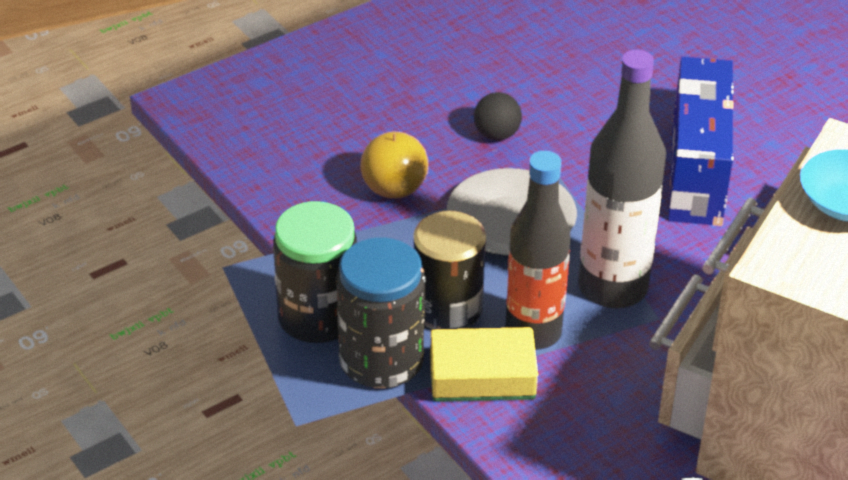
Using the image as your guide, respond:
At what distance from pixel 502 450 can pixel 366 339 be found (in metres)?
0.17

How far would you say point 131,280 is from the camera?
2885 millimetres

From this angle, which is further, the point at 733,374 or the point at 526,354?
the point at 526,354

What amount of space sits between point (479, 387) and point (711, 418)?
241 millimetres

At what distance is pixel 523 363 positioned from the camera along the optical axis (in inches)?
71.05

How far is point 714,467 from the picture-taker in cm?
173.2

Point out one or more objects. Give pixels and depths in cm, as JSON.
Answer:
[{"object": "ball", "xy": [497, 116], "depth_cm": 207.9}, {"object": "jar", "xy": [310, 269], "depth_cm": 179.5}]

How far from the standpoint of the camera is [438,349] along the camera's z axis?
181.8 centimetres

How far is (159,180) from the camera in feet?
10.05

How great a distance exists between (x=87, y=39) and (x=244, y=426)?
1.02 meters

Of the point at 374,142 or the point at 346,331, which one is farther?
the point at 374,142

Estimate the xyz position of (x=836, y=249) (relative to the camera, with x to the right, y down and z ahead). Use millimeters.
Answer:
(365, 8, 1597)

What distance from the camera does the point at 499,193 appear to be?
80.33 inches

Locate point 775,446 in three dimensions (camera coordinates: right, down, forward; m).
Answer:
(0.326, 0.191, 1.672)

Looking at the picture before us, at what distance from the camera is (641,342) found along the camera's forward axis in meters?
1.88

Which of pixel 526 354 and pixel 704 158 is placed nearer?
pixel 526 354

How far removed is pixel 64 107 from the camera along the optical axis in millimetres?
3208

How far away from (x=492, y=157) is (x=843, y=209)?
1.832 feet
